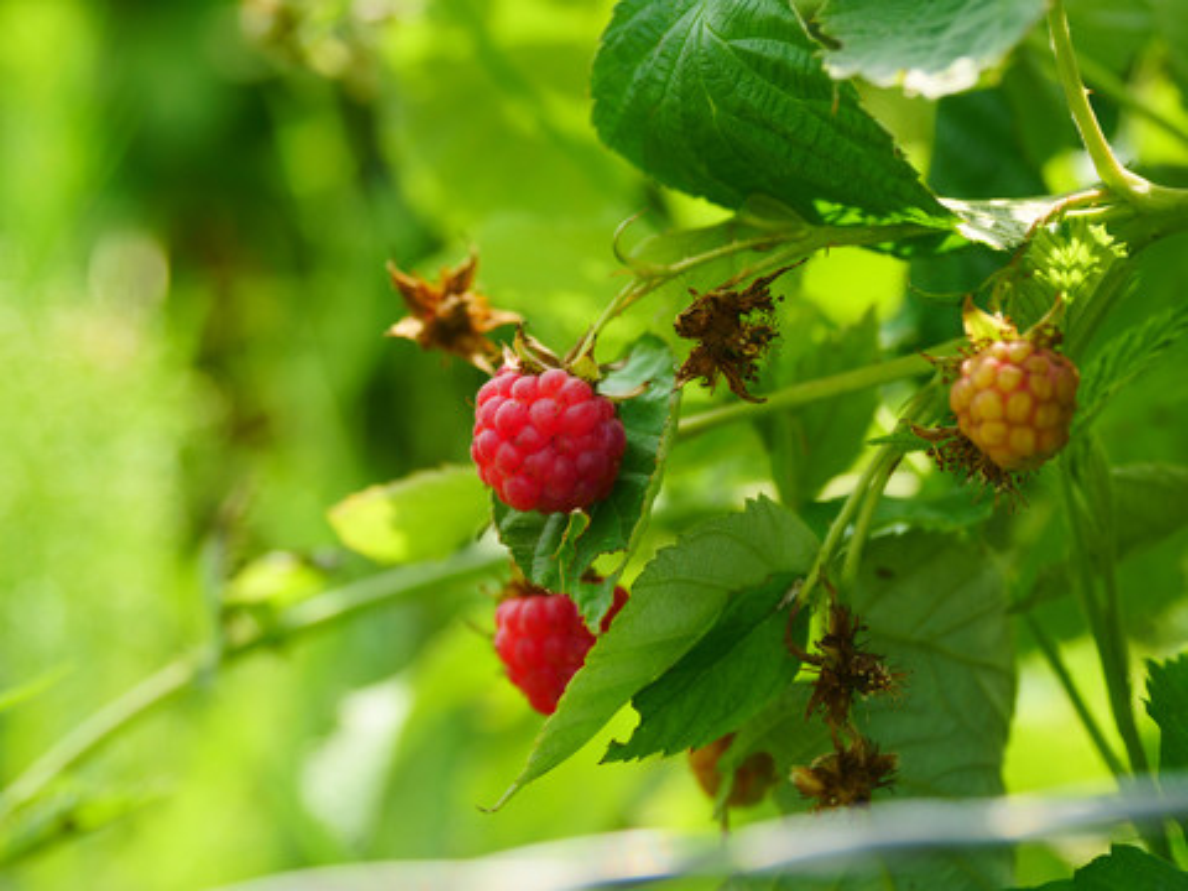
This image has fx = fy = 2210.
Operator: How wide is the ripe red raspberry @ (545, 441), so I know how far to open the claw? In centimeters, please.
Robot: 2.0
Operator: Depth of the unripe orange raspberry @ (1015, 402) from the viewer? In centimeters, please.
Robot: 25.0
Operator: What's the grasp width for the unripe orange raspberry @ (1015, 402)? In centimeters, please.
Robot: 1.5
